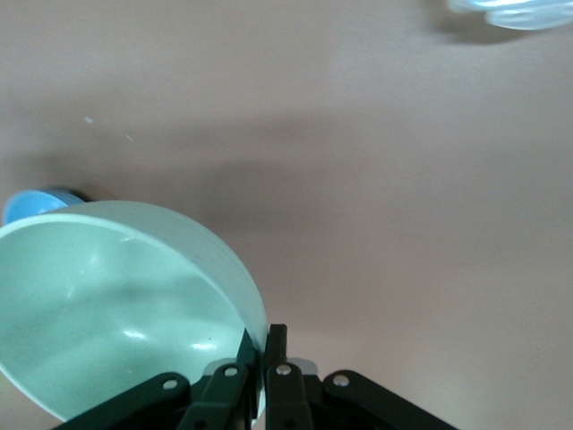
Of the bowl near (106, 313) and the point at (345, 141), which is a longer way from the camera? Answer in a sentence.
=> Between the bowl near (106, 313) and the point at (345, 141), the one lying at greater depth is the point at (345, 141).
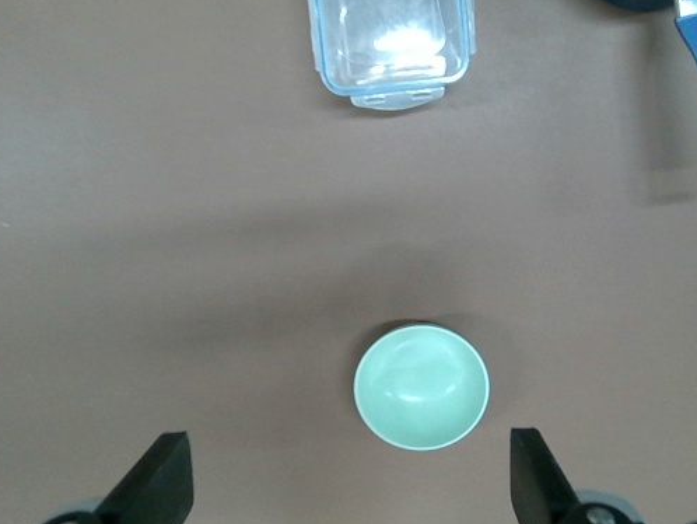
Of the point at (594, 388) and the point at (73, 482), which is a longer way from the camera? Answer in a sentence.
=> Between the point at (594, 388) and the point at (73, 482), the one lying at greater depth is the point at (73, 482).
